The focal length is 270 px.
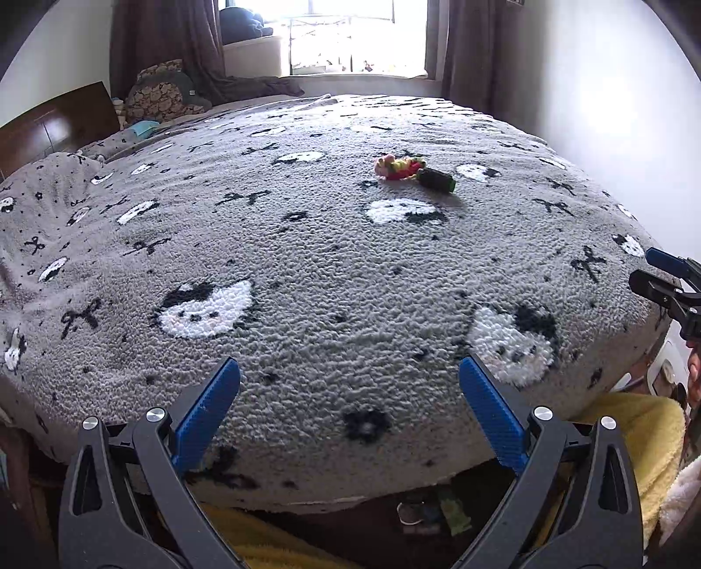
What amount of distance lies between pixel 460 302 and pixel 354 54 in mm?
2017

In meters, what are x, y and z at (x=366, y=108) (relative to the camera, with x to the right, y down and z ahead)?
(0.051, -0.571, 0.758)

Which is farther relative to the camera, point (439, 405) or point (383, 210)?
point (383, 210)

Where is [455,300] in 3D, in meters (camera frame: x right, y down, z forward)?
(0.084, 0.015, 0.205)

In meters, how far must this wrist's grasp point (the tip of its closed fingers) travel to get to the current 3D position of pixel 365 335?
0.057

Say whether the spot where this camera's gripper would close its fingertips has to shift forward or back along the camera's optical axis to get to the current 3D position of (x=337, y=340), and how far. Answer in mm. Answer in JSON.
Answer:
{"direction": "forward", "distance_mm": 54}

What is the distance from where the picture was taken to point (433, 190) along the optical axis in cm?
34.5

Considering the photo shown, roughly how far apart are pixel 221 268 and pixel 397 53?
6.768 ft

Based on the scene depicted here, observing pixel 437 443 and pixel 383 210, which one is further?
pixel 383 210

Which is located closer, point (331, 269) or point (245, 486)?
point (245, 486)

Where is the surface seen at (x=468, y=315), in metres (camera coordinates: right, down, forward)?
(0.091, 0.027, 0.196)

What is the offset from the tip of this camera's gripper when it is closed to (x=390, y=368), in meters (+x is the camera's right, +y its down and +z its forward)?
(0.026, 0.023, 0.042)

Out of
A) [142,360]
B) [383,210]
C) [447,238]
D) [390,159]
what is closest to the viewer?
[142,360]

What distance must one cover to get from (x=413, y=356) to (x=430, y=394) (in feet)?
0.096

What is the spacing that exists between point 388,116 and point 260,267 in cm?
66.9

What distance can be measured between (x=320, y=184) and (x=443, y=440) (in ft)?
1.118

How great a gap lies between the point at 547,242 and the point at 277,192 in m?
0.361

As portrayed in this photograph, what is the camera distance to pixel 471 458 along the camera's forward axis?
0.522 ft

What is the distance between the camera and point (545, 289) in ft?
0.685

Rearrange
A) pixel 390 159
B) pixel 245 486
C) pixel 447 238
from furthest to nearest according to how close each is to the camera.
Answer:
pixel 390 159
pixel 447 238
pixel 245 486

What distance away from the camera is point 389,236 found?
0.877 ft

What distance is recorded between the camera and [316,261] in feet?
0.788

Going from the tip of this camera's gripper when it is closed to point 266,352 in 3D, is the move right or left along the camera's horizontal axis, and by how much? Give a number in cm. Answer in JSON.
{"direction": "left", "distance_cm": 5.9}

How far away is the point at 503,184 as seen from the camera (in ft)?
1.233

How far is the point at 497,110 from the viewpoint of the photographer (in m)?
1.424

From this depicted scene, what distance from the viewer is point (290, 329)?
190 millimetres

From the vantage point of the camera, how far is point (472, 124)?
671 mm
